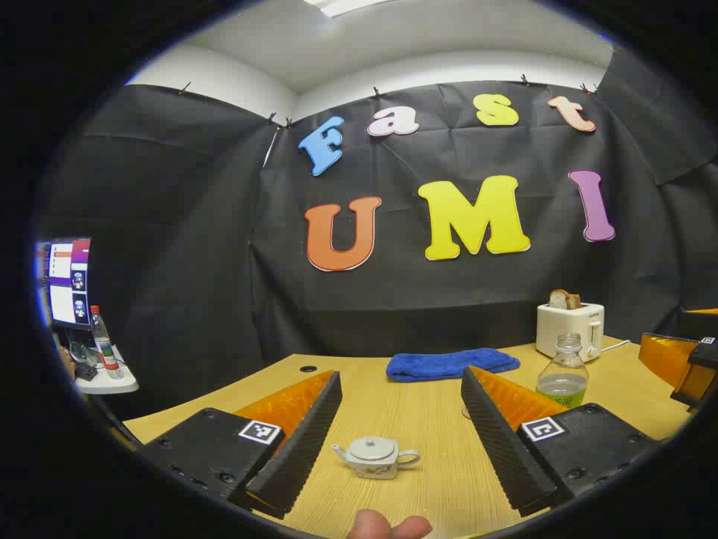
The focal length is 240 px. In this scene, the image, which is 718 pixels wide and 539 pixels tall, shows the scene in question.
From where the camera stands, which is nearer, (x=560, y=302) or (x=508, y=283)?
(x=560, y=302)

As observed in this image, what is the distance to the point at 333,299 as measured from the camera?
32.77 inches

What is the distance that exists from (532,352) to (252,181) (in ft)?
4.463

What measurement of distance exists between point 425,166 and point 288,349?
0.965m

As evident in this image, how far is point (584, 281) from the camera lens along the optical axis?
49.7 centimetres

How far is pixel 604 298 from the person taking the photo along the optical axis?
17.89 inches

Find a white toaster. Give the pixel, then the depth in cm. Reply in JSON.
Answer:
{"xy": [570, 329], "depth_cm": 35.8}

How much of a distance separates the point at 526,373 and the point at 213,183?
1.324 m

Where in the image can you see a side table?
(104, 382)

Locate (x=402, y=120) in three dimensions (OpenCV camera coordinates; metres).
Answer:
(0.153, -0.745, 0.846)

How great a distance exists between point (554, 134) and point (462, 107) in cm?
41.5

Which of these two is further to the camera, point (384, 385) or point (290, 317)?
point (290, 317)

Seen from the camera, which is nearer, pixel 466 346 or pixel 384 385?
pixel 384 385

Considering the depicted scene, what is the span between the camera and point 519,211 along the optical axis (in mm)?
608

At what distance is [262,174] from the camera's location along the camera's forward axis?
3.423 ft

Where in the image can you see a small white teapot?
(375,457)

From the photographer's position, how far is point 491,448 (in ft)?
0.210

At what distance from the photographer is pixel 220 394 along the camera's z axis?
437 mm

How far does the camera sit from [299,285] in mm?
893

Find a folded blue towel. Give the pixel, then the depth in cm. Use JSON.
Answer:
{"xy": [452, 363], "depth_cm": 53.6}

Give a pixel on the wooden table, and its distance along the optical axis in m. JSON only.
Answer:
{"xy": [414, 420], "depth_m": 0.335}

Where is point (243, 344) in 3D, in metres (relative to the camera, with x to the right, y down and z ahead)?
(-0.490, 0.339, 0.862)
